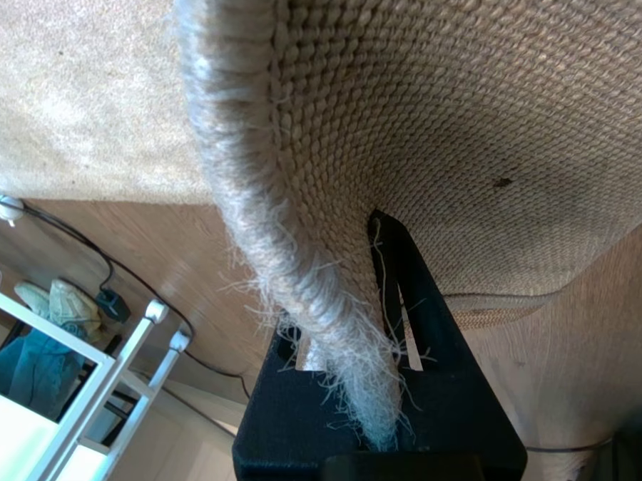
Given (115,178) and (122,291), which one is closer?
(115,178)

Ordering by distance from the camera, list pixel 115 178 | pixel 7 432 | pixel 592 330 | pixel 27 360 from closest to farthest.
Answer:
pixel 592 330 → pixel 115 178 → pixel 7 432 → pixel 27 360

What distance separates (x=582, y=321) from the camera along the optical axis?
0.467 metres

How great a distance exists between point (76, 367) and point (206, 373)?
0.370 meters

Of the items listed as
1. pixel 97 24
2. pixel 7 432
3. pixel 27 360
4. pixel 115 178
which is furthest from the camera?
pixel 27 360

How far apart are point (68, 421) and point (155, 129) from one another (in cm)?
64.5

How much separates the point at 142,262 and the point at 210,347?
0.400 meters

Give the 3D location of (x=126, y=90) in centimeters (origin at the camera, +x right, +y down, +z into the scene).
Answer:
(-18.4, -14.2, 43.9)

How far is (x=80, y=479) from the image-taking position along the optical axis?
95.0 cm

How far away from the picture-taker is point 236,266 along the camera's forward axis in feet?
2.326

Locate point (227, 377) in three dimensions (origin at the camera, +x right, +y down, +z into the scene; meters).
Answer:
(-0.275, 0.404, 1.357)

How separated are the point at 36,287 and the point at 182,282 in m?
0.760

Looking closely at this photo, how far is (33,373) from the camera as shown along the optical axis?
1185mm

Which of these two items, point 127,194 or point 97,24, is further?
point 127,194

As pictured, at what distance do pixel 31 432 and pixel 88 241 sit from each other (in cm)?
42.2

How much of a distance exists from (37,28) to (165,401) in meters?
1.923

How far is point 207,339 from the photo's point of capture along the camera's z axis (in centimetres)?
111.2

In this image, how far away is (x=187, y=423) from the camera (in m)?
2.161

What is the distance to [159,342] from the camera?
1302mm

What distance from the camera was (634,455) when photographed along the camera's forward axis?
23.77 inches

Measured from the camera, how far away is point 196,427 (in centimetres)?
219.9

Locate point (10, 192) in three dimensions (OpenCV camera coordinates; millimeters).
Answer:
(-537, -83, 793)

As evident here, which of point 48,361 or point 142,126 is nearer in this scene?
point 142,126
